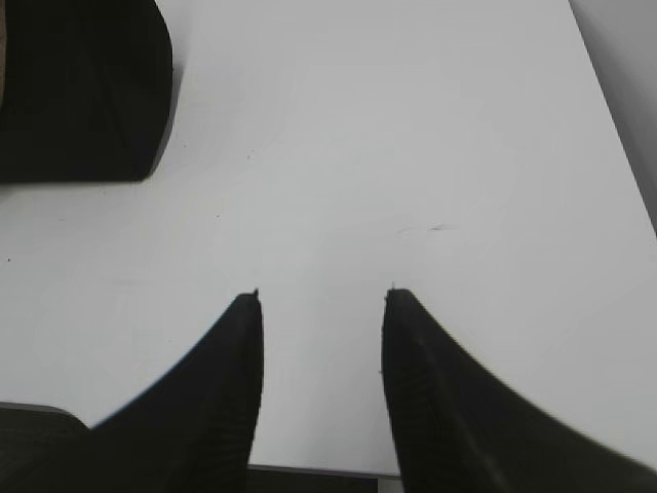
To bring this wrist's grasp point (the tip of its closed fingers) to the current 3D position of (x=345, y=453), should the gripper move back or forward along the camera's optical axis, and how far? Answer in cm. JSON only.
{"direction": "forward", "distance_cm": 21.0}

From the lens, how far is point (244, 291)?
388 millimetres

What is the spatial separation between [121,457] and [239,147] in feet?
1.38

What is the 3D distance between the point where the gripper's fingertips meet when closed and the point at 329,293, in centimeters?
27.1

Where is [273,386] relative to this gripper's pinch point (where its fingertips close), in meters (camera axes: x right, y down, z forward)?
(-0.039, 0.085, 0.230)

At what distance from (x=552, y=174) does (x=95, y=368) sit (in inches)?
16.13

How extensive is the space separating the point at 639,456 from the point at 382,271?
0.696 ft

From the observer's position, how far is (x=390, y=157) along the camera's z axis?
466 mm

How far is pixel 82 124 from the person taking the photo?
1.243ft

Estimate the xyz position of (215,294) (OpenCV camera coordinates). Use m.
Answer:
(-0.089, 0.051, 0.386)

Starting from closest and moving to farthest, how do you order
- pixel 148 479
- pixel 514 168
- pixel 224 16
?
pixel 148 479 → pixel 514 168 → pixel 224 16

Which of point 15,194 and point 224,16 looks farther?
point 224,16

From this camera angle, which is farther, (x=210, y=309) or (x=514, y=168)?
(x=514, y=168)

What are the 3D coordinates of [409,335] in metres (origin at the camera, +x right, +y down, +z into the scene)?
(0.015, 0.021, 0.096)

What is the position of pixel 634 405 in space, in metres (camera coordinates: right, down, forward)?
(0.213, 0.124, 0.356)

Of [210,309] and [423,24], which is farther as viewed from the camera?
[423,24]

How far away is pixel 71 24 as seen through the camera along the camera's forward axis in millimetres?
325

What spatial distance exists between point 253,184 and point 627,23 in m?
0.43

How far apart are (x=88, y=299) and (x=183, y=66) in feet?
0.85

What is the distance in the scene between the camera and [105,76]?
1.175ft

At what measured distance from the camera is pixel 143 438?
0.07 meters

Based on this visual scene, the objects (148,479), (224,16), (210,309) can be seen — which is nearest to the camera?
(148,479)

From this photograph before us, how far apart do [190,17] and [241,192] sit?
24.7cm

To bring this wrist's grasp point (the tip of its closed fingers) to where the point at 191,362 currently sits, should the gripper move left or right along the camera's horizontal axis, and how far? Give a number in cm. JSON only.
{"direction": "left", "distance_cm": 2.3}

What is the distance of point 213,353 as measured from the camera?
0.09 m

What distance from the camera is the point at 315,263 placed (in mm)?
404

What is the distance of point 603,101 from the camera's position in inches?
20.40
